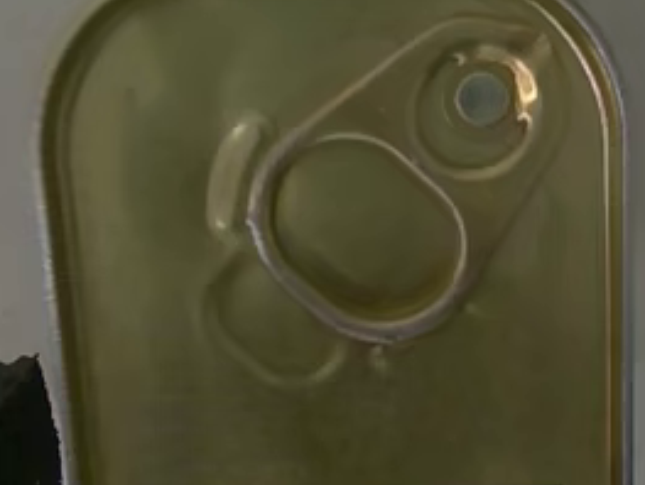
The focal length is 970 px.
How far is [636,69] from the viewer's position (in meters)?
0.14

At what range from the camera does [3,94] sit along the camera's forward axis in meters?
0.15

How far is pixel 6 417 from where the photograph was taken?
0.350ft

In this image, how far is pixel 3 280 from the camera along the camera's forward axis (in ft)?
0.49

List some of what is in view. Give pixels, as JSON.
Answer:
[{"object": "gold tin", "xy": [378, 437]}]

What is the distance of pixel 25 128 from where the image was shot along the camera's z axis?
146mm

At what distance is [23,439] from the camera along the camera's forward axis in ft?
0.36

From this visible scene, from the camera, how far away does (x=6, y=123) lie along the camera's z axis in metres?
0.15

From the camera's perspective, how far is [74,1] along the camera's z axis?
0.471ft
